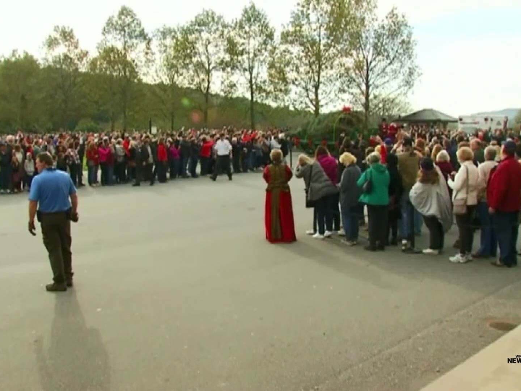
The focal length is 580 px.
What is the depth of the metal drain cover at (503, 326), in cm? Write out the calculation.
Endpoints: (489, 322), (516, 327)
Real span ~ 29.3 cm
Span in the image = sqrt((516 - 489)**2 + (327 - 322)**2) = 27 px
Distance = focal length * real span / span in the image = 580 * 29.3 / 27 = 629.4 cm
